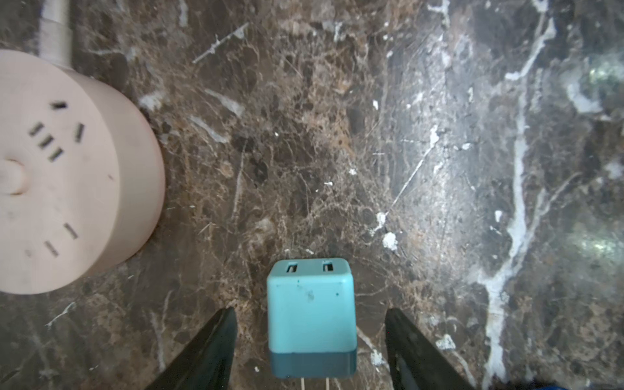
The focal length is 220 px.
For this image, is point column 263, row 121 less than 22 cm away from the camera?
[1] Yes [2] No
1
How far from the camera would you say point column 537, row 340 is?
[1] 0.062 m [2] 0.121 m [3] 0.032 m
2
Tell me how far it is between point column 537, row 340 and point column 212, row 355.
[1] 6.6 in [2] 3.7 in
1
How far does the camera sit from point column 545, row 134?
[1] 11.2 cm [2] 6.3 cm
1
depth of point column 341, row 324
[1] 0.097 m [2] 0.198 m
1
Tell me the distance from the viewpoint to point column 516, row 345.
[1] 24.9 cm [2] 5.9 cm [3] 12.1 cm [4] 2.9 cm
3
